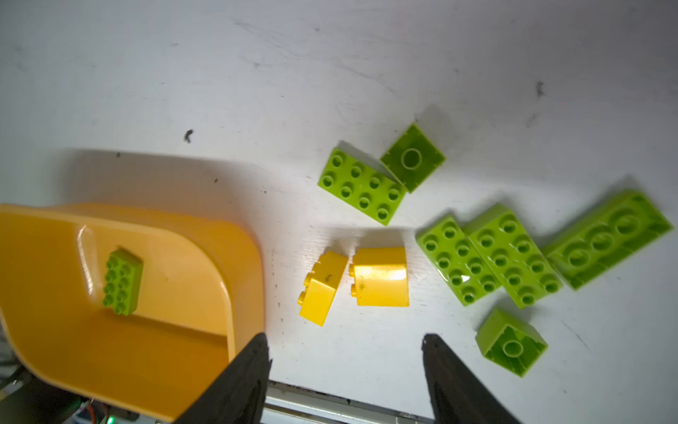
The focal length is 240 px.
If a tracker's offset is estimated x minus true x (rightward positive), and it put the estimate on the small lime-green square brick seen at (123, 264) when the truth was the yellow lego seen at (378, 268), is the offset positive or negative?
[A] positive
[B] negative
B

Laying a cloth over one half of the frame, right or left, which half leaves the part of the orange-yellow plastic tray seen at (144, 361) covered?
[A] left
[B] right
A

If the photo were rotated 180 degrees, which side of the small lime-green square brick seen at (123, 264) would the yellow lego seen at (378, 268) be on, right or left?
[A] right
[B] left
B

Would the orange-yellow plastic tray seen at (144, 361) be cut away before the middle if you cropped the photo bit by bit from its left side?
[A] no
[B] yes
B

